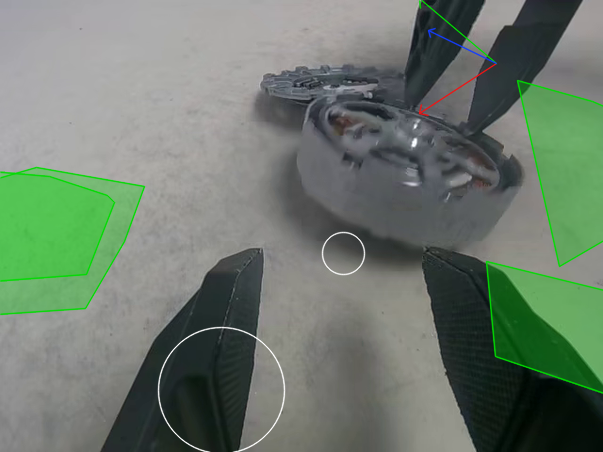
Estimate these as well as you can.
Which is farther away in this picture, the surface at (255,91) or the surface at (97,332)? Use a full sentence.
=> Between the surface at (97,332) and the surface at (255,91), the one that lies farther from the camera is the surface at (255,91).
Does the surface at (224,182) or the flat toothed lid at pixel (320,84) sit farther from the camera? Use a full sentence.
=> Of the surface at (224,182) and the flat toothed lid at pixel (320,84), the one with the larger depth is the flat toothed lid at pixel (320,84).
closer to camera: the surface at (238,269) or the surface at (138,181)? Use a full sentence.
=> Looking at the surface at (238,269) and the surface at (138,181), what sits nearer the lens is the surface at (238,269).
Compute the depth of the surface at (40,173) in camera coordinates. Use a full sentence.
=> Seen from the camera, the surface at (40,173) lies at a depth of 16.6 cm.
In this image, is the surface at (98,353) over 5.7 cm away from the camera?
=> yes
